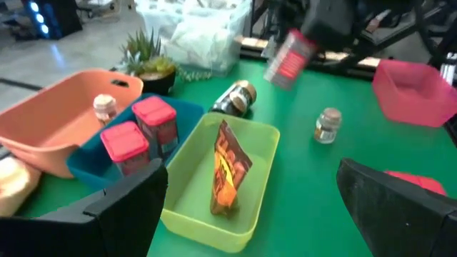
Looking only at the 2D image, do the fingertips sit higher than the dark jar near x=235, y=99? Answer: no
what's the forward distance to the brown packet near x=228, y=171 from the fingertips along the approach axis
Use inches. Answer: 5.2 inches
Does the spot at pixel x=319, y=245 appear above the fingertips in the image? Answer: no
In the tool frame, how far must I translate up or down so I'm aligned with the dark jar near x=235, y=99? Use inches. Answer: 1.5 inches down
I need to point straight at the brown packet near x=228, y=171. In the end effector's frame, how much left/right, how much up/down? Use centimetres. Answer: 1.3 centimetres to the left, 7.7 centimetres down
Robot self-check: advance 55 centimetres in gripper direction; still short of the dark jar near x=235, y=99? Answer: no
